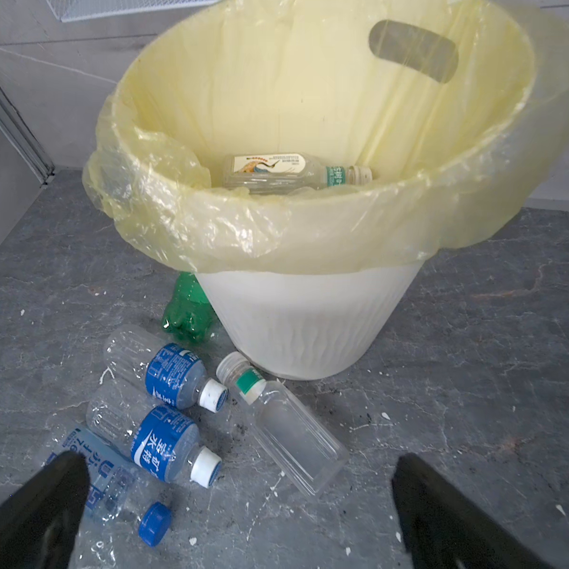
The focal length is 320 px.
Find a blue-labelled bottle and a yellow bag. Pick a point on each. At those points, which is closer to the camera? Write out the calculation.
Blue-labelled bottle: pixel (147, 360), depth ≈ 38.0 cm
Yellow bag: pixel (267, 76), depth ≈ 31.8 cm
Depths: 31.8 < 38.0
Closer: yellow bag
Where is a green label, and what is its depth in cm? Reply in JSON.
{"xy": [336, 172], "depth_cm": 34.9}
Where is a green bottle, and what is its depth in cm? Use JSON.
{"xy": [188, 318], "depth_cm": 41.2}
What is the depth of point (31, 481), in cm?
7.9
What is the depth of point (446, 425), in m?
0.350
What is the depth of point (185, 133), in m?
0.301
